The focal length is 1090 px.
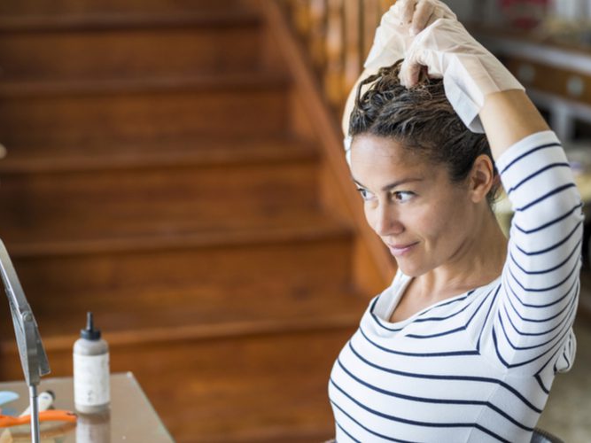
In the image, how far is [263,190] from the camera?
3387 millimetres

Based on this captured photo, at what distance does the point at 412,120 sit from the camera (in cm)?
138

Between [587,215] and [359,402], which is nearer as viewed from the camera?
[359,402]

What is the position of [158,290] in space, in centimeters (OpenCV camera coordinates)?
(-40, 20, 315)

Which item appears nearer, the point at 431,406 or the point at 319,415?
the point at 431,406

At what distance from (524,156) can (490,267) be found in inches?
12.2

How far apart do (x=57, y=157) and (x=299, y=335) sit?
93 cm

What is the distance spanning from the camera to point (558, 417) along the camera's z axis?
3.57 metres

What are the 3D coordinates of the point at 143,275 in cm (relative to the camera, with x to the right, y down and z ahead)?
(-44, 15, 315)

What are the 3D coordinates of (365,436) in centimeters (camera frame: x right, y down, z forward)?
(9, 28, 143)

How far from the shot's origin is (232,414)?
2930 mm

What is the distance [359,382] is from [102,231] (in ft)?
6.18

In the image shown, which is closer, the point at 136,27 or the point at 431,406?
the point at 431,406

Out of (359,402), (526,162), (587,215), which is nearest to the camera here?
(526,162)

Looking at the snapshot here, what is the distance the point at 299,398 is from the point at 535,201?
191 cm

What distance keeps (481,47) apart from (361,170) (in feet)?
0.75

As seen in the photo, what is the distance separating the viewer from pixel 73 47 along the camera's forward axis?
3.66 meters

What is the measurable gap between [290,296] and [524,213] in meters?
2.02

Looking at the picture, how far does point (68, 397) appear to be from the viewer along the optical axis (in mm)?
1805

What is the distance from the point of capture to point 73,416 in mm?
1699

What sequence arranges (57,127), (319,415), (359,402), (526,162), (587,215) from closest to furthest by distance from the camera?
(526,162)
(359,402)
(319,415)
(57,127)
(587,215)

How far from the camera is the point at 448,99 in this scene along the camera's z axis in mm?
1295

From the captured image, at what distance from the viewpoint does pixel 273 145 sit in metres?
3.41
